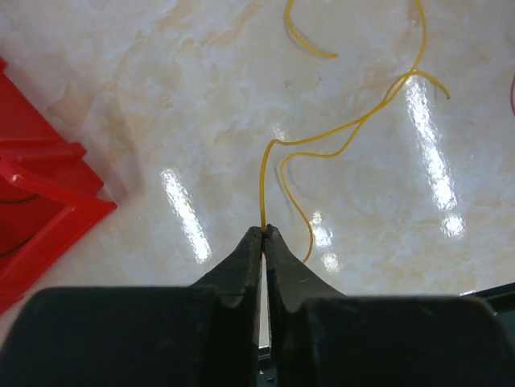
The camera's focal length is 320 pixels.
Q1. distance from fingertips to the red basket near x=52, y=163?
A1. ~15.9 centimeters

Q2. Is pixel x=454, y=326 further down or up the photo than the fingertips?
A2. down

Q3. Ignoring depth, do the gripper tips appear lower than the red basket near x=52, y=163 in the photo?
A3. yes

